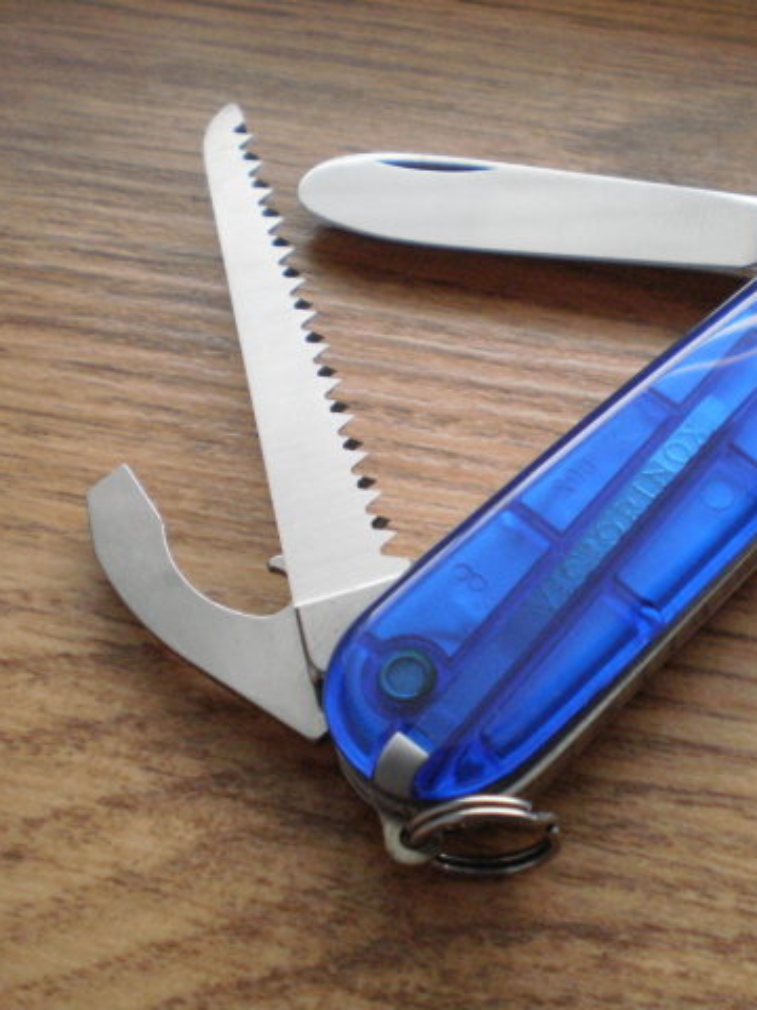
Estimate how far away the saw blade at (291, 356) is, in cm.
12.4
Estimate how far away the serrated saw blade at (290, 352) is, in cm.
12.4
